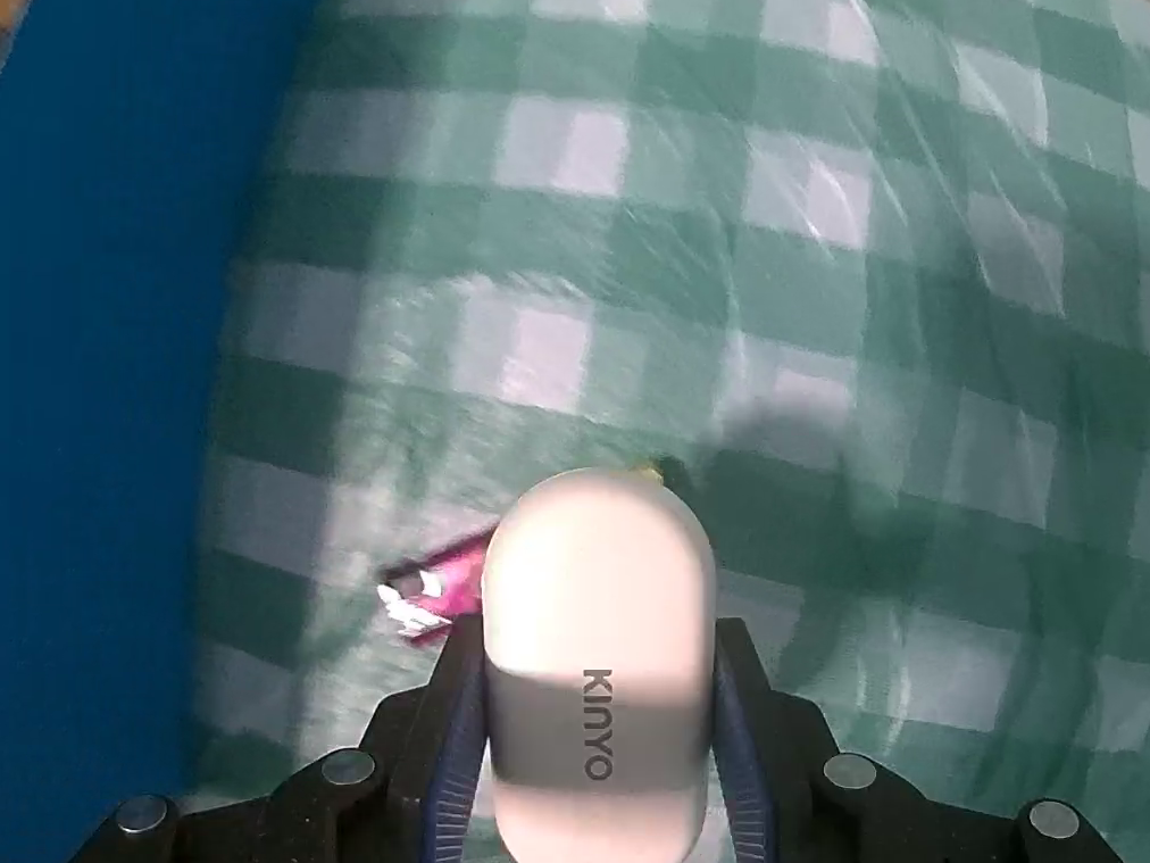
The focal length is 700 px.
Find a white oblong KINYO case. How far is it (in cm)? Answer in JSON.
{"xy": [599, 570], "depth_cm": 9.9}
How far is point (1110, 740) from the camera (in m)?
0.178
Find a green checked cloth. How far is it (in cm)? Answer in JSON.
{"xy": [1040, 349], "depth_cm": 18.3}
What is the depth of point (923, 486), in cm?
18.9
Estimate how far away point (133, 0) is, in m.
0.130
